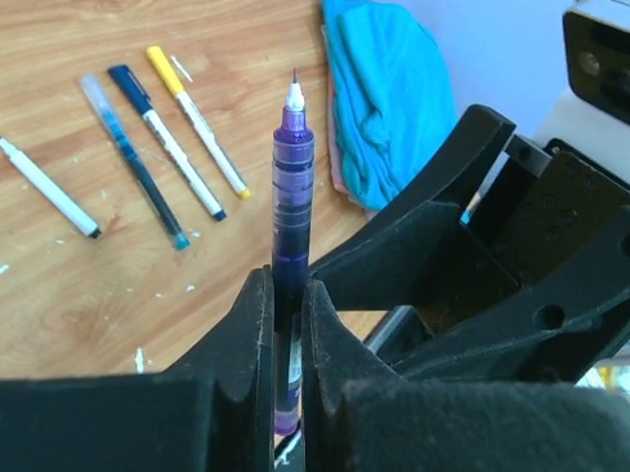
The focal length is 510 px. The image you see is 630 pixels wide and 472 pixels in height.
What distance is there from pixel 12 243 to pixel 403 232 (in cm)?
23.2

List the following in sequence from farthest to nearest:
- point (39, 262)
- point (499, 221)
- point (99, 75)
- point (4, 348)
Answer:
1. point (99, 75)
2. point (39, 262)
3. point (4, 348)
4. point (499, 221)

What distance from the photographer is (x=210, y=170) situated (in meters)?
0.410

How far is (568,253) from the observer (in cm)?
18.6

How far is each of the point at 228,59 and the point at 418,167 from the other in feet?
0.838

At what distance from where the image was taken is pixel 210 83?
1.425 feet

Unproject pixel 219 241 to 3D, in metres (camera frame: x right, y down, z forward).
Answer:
(-0.076, 0.004, 0.398)

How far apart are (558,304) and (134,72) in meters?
0.345

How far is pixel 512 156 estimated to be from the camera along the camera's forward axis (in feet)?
0.699

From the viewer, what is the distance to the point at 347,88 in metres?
0.532

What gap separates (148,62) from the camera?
1.293ft

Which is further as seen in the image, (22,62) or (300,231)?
(22,62)

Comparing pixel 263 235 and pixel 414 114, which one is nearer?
pixel 263 235

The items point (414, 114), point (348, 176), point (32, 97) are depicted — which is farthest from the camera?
point (414, 114)

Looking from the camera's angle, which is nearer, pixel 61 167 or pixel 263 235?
pixel 61 167

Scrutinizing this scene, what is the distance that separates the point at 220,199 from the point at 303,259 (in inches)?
11.52

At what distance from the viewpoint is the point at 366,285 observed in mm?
223

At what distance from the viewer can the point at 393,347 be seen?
500 mm

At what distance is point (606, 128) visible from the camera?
188mm

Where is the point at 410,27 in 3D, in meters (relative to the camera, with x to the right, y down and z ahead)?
(0.120, -0.262, 0.629)

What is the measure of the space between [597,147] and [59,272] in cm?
29.4

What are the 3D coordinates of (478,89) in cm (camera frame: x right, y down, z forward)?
(23.3, -20.9, 72.1)
